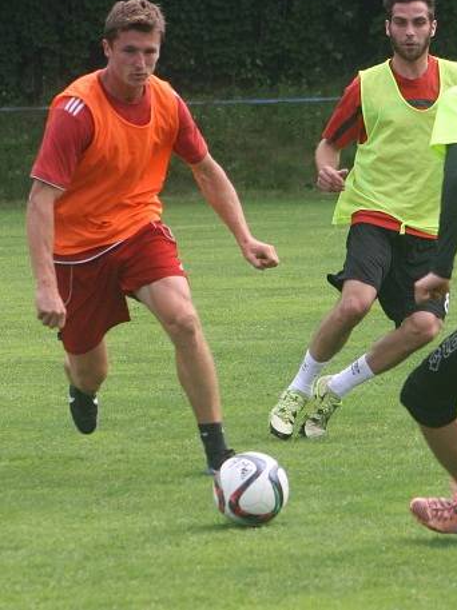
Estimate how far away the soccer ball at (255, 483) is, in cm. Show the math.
Edges: (213, 488), (289, 488)
True span ≈ 27.2 cm
Apparent span = 289 − 213 = 76 px
Focal length ≈ 3840 px
Distance = focal length × true span / apparent span = 3840 × 27.2 / 76 = 1374.3 cm
